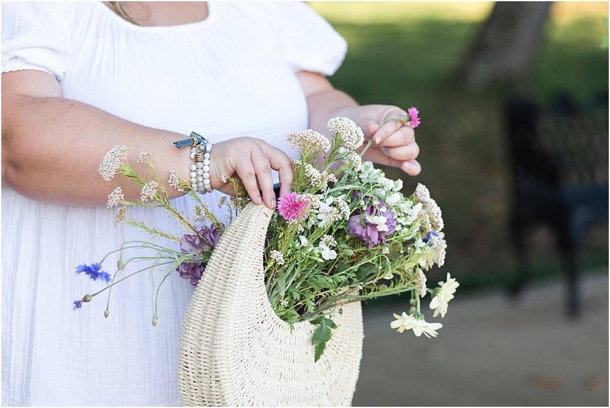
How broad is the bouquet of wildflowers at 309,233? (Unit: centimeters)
Roughly 40.8 centimeters

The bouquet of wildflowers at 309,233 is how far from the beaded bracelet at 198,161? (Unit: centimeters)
Roughly 16.2 centimeters

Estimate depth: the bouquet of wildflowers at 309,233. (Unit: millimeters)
Roughly 1309 millimeters

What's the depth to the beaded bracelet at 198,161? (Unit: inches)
Roughly 50.4 inches

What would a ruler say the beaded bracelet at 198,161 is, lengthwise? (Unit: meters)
Roughly 0.075 meters

